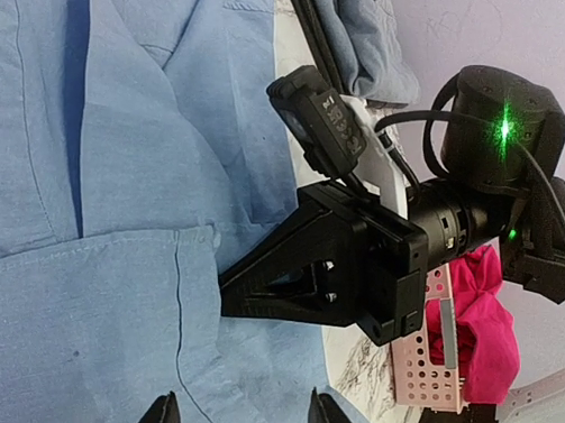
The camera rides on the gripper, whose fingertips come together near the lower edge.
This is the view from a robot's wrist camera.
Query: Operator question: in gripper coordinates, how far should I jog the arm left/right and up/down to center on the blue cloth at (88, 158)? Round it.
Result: 7 centimeters left; 4 centimeters up
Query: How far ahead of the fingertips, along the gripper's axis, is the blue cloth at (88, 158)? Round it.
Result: about 9 centimeters
